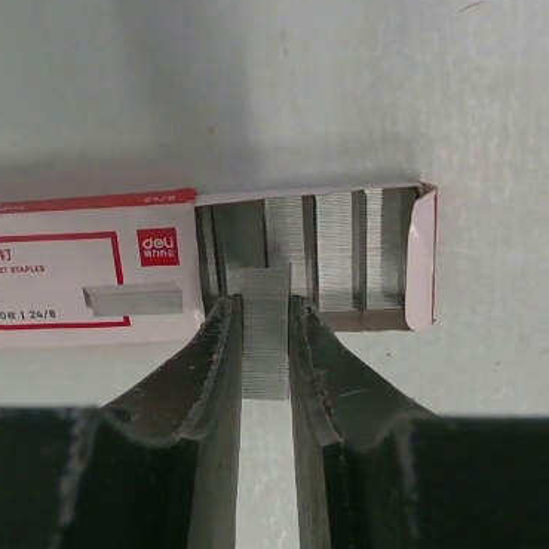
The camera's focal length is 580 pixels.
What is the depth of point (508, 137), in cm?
14.5
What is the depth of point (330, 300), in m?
0.159
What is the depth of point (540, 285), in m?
0.158
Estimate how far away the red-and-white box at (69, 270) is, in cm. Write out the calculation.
Real size ≈ 3.9 cm
Opposite edges: (65, 200), (74, 345)
Size in the image = √((74 - 65)² + (345 - 200)²) = 145 px
Depth = focal length · real size / size in the image = 580 · 3.9 / 145 = 15.6 cm
